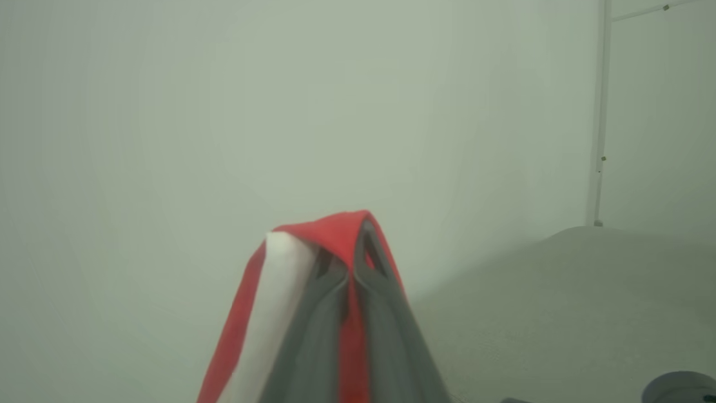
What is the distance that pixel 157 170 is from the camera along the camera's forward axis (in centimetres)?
50.3

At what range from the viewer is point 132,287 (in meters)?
0.51

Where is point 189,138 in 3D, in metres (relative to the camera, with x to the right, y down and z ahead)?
(-0.281, -0.105, 0.524)

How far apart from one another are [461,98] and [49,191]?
859mm

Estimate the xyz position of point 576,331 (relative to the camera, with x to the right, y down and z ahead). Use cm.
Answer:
(40.5, 24.1, 56.9)

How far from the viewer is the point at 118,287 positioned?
0.49 meters

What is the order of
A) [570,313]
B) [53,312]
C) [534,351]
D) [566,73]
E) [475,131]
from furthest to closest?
1. [566,73]
2. [475,131]
3. [570,313]
4. [534,351]
5. [53,312]

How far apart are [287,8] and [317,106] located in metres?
0.18

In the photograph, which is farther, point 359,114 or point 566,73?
point 566,73

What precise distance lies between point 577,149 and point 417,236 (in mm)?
755

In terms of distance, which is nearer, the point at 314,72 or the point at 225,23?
the point at 225,23

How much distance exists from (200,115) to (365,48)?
370 millimetres

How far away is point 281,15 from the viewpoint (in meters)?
0.57

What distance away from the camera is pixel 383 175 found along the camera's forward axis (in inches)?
29.82

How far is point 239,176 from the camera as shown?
0.58m

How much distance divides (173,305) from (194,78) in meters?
0.39

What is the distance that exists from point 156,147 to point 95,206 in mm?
125

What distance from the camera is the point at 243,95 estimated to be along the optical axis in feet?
1.84

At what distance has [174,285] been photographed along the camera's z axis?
545 millimetres

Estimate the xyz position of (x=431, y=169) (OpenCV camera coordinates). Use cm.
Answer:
(19.3, -8.5, 82.7)

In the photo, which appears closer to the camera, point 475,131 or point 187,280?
point 187,280

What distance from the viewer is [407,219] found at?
815 mm

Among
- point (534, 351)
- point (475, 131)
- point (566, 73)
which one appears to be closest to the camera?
point (534, 351)
